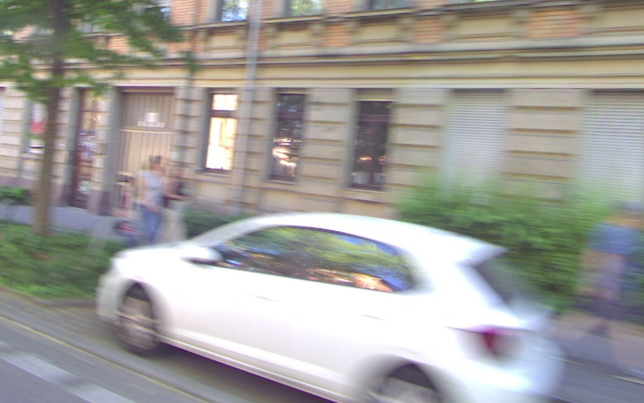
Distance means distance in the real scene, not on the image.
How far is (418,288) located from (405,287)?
132 mm

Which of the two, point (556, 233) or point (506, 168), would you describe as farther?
point (506, 168)

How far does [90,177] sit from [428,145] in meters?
10.1

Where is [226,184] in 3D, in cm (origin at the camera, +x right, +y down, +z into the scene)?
(-234, -41, 1256)

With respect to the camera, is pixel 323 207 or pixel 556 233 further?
pixel 323 207

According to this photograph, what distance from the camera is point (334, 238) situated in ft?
13.2

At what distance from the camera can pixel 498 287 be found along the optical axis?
371 centimetres

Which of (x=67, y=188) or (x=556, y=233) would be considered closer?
(x=556, y=233)

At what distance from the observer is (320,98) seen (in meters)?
11.4

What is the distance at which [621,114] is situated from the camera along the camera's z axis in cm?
923

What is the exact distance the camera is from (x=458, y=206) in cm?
880

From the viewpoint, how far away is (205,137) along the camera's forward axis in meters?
13.1

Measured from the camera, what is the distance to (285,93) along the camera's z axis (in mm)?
12132

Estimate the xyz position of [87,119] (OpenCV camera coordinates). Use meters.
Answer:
(-7.32, -2.46, 15.79)

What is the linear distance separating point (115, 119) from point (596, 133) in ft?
38.4

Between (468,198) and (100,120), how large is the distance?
10.1 m

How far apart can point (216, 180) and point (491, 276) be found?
9.74m

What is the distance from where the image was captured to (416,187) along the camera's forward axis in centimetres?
1032

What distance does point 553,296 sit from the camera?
8099 mm

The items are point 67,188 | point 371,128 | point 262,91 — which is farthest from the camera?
point 67,188

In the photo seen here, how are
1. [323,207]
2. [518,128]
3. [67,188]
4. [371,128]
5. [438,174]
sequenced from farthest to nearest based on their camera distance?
1. [67,188]
2. [371,128]
3. [323,207]
4. [518,128]
5. [438,174]

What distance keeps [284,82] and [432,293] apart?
9.10 meters

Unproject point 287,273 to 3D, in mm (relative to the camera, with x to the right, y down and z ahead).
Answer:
(-261, 515, 3926)
